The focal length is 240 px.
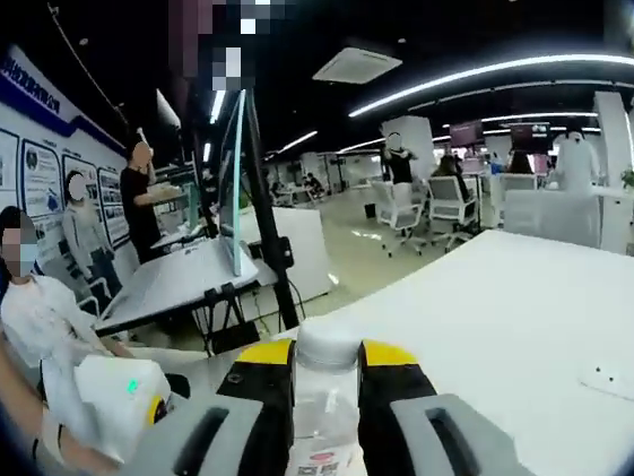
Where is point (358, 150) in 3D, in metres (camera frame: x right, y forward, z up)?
(0.998, 5.415, 2.098)

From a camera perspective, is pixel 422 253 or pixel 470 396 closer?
pixel 470 396

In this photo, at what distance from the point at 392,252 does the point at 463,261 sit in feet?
8.405

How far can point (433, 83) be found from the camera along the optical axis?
3123 mm

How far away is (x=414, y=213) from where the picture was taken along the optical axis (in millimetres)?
2891

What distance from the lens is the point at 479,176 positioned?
109.52 inches

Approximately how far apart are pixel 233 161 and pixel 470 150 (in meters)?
3.722

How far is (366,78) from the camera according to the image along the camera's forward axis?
297.4cm

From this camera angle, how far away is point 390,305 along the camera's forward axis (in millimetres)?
435

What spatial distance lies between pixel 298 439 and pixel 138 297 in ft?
1.006

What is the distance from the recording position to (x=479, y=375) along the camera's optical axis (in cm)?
21.4

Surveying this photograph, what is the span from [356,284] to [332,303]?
412 mm

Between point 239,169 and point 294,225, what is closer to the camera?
point 239,169

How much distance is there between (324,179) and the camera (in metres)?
5.419

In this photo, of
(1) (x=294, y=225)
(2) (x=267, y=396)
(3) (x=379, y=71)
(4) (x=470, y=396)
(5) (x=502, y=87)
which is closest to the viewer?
(2) (x=267, y=396)

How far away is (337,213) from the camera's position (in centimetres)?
539.0

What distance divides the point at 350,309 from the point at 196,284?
0.947ft

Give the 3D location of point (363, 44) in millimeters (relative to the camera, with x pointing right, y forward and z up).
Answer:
(511, 2038, 2229)

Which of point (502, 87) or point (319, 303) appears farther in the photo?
point (502, 87)

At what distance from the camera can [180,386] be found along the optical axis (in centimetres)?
25.7

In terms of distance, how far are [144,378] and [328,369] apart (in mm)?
100

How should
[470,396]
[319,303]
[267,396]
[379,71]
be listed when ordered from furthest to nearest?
[379,71]
[319,303]
[470,396]
[267,396]

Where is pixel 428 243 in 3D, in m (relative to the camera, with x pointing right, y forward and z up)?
(1.571, 3.097, -0.082)
